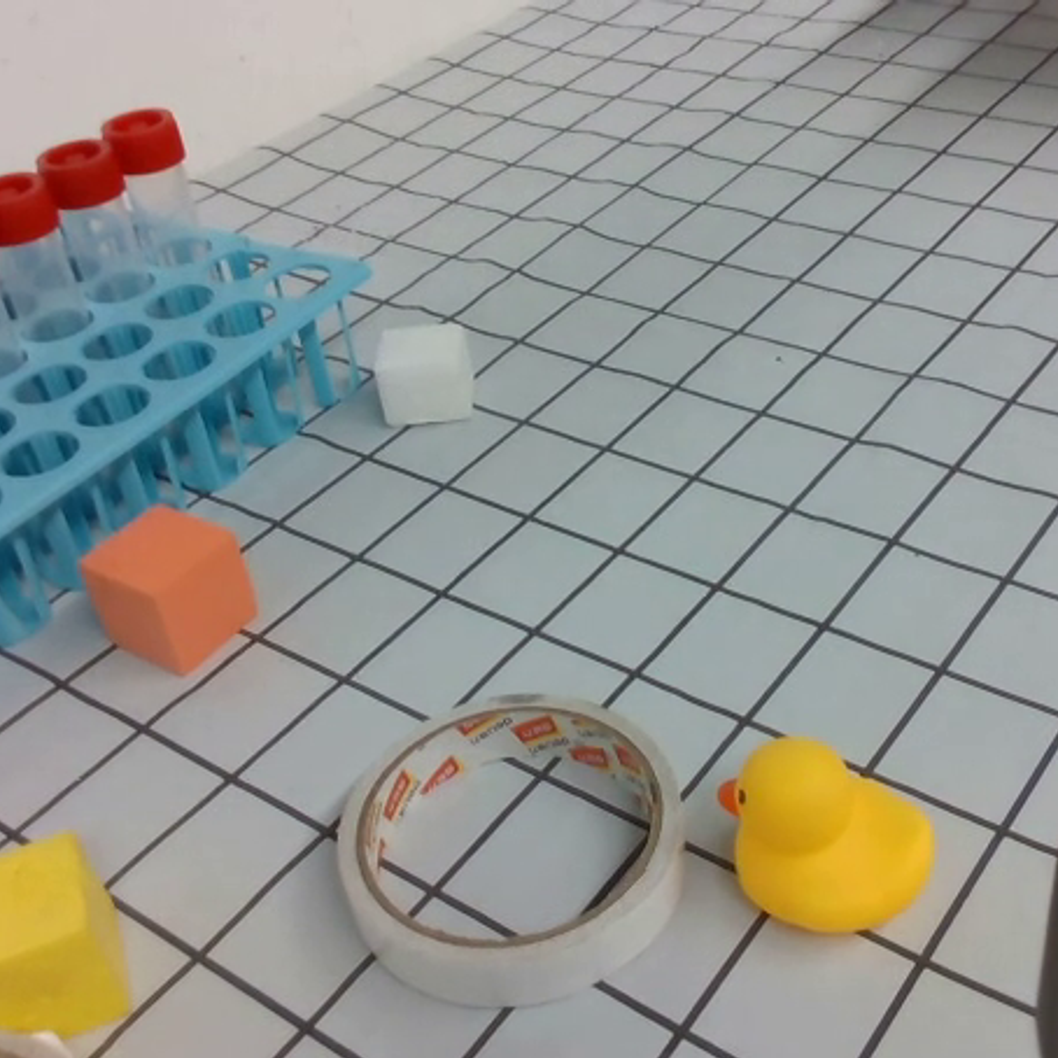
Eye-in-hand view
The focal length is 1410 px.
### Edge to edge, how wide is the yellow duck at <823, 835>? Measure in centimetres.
5.4 centimetres

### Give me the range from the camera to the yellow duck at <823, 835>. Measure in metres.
0.359 metres

